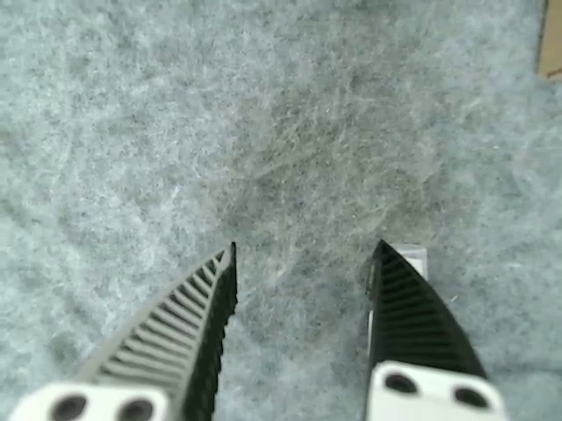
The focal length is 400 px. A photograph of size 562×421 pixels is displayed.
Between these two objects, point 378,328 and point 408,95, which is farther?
point 408,95

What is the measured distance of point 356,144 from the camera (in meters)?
0.135

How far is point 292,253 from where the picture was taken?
139 millimetres

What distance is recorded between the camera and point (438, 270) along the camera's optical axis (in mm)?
140

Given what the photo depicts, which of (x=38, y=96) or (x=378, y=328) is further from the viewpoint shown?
(x=38, y=96)

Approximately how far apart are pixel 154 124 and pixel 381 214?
83 mm

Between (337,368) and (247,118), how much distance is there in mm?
94

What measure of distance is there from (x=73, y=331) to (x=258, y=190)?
0.083 m

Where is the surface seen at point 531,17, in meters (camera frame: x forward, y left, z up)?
(0.132, -0.084, 0.065)

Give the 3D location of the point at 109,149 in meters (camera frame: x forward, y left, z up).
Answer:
(0.135, 0.058, 0.021)

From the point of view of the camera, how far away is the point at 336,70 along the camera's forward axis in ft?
0.435

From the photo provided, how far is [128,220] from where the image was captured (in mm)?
137

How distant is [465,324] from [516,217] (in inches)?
1.66

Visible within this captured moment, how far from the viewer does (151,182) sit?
0.136m

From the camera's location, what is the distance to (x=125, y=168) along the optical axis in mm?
135

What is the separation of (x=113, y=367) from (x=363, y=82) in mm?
111

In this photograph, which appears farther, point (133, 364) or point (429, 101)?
point (429, 101)

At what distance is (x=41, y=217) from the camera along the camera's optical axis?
137 millimetres

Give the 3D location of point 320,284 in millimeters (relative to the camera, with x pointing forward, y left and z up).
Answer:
(140, -14, -25)

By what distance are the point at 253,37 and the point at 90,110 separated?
0.059 m

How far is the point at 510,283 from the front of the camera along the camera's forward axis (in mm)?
141
